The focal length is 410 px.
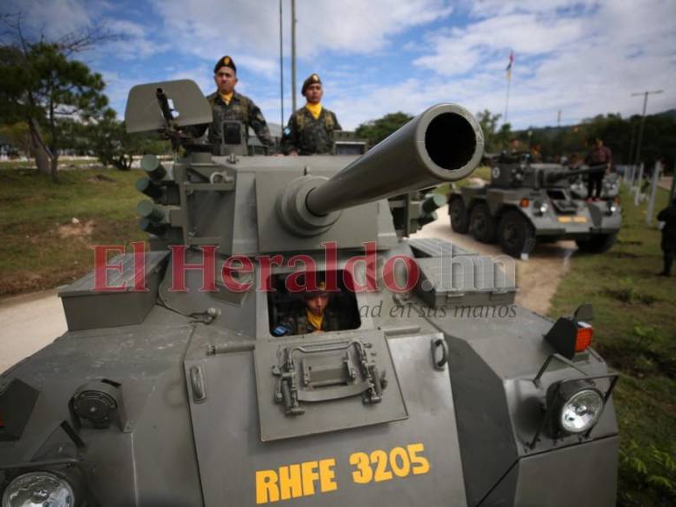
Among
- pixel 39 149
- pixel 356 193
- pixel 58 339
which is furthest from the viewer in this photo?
pixel 39 149

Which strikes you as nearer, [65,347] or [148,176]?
[65,347]

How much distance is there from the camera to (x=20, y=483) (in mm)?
2029

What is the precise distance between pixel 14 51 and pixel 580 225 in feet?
66.0

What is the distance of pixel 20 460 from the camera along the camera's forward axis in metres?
2.26

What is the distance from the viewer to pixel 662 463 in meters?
3.69

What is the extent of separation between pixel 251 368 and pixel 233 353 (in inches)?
6.9

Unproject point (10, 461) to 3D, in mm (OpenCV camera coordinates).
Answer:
(-1798, 1146, 2241)

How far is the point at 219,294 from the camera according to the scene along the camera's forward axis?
145 inches

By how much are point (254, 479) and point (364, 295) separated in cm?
167

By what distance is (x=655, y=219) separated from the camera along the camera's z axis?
59.8 feet

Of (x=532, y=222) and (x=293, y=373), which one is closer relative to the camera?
(x=293, y=373)

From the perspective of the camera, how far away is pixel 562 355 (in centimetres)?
303

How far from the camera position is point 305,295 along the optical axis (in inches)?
153

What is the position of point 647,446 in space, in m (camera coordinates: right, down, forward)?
(3.00, 1.87, 4.09)

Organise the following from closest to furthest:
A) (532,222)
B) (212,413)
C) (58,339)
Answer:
(212,413) → (58,339) → (532,222)

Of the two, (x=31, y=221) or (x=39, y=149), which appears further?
(x=39, y=149)

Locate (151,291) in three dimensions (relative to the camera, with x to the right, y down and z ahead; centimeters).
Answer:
(-172, 35, 380)

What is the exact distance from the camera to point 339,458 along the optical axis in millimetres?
2634

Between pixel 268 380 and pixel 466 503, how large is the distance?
1.50 meters

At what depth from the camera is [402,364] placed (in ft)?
9.92

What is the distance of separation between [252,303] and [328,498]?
1.54 meters

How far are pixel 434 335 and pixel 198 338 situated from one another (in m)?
1.81
